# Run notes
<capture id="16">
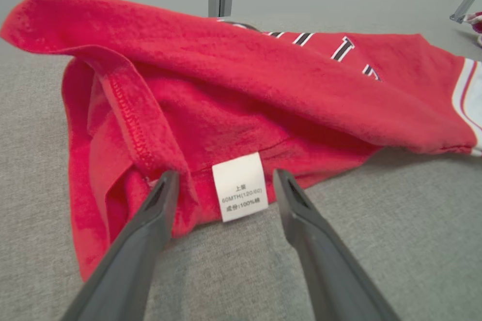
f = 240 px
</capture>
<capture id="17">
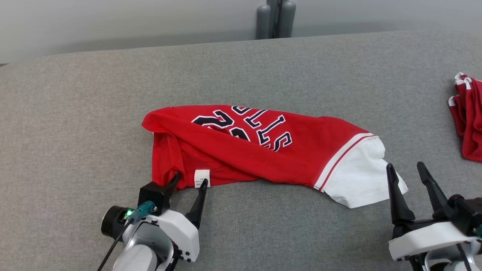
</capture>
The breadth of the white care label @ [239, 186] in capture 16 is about 25 millimeters.
